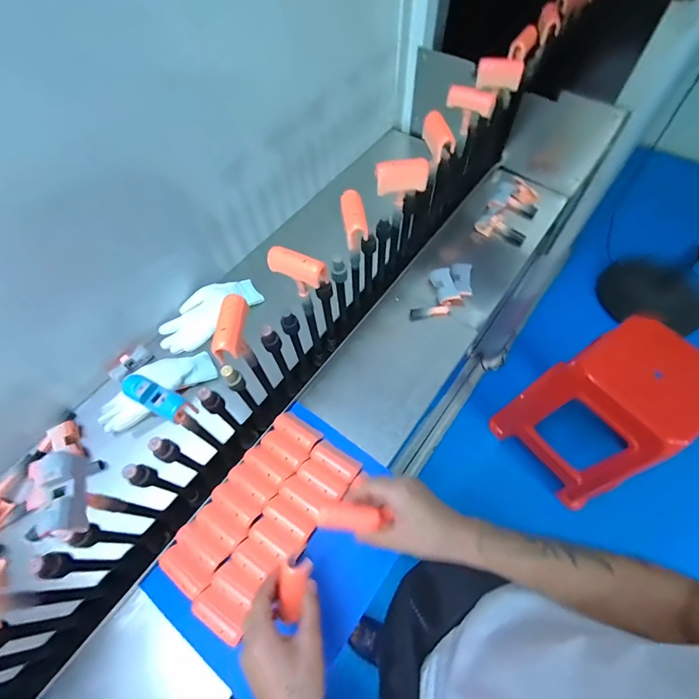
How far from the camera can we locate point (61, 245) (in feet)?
1.90

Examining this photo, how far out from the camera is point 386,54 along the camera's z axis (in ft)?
2.92

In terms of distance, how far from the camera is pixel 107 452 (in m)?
0.63

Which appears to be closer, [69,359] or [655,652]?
[655,652]

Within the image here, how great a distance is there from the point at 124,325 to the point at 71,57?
1.313 feet

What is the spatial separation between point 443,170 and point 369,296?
0.890 feet

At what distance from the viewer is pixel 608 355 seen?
1.03 meters

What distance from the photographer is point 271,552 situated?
1.658 feet

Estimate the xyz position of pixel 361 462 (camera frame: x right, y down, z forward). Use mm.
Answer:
(19, 181, 592)

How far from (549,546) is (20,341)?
0.77 m

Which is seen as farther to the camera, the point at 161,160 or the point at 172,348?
the point at 172,348

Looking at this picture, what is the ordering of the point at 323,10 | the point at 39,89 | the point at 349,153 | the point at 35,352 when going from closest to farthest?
the point at 39,89
the point at 35,352
the point at 323,10
the point at 349,153

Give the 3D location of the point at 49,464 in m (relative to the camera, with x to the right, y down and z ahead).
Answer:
(-0.288, 0.110, 0.355)

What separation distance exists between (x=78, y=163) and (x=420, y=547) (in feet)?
2.36

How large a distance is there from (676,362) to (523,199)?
0.59m

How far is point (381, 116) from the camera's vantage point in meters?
0.99

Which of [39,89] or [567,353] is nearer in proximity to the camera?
[39,89]

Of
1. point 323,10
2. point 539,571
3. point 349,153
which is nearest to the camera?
point 539,571

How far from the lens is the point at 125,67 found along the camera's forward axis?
555 millimetres

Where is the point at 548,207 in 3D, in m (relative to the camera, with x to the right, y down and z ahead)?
(0.503, -0.358, 0.932)

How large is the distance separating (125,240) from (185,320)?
0.17 m

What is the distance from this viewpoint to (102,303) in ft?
2.11

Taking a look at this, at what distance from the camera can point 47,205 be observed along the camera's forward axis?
556mm
